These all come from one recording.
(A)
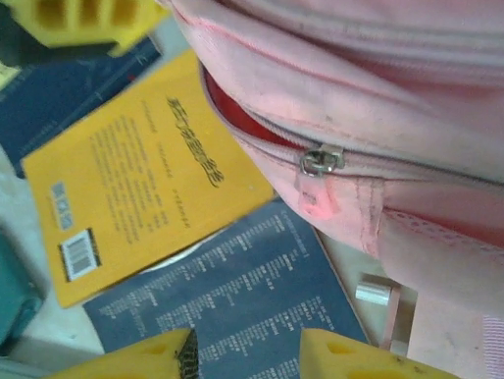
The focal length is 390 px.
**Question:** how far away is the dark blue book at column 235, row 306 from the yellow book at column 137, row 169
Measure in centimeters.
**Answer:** 13.4

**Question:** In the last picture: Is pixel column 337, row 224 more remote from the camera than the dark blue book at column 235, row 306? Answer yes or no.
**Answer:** no

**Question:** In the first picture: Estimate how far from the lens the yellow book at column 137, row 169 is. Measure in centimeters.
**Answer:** 30.7

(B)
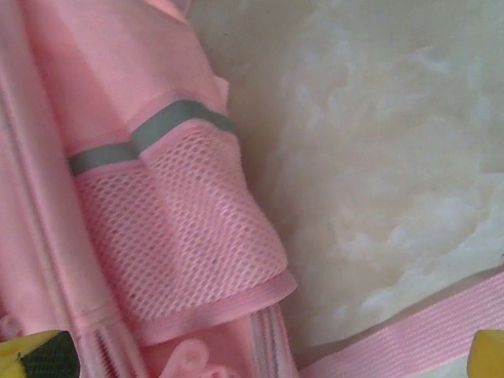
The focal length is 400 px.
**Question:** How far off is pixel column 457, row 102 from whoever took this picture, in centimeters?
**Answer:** 18.2

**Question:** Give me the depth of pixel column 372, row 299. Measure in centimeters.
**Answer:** 20.1

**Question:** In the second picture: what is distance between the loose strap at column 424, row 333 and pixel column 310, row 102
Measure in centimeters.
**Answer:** 13.0

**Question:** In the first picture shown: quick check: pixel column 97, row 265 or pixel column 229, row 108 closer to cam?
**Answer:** pixel column 229, row 108

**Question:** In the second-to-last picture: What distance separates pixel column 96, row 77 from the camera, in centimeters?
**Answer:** 35.0

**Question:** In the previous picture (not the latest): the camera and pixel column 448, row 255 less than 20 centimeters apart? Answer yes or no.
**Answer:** yes

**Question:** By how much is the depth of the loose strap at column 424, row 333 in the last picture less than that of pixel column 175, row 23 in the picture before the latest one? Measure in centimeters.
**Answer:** 15.1

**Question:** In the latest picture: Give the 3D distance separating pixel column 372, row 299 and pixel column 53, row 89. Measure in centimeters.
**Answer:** 17.7

